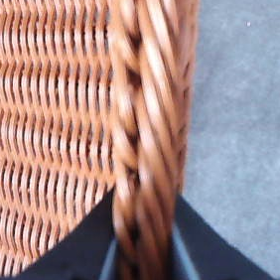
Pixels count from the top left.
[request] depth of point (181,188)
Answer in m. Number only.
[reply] 0.112
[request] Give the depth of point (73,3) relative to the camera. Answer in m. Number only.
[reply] 0.165
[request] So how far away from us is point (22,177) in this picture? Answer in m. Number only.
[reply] 0.184
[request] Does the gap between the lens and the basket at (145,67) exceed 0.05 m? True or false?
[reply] True
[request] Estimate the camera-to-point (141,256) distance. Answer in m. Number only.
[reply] 0.093
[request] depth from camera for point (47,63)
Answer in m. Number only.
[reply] 0.174
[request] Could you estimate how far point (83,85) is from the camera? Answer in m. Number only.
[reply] 0.163
